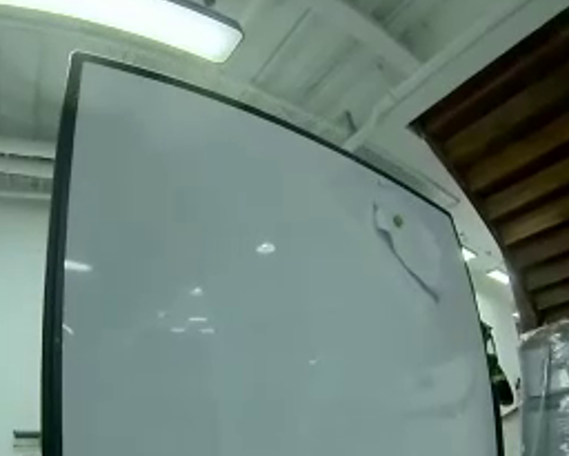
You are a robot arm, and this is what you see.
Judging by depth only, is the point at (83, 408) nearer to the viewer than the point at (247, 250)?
yes
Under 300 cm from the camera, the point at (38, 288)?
yes
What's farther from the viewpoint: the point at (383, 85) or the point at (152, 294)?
the point at (383, 85)
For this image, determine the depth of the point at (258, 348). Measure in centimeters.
45.7 cm
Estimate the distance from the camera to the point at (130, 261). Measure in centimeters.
37.9 cm
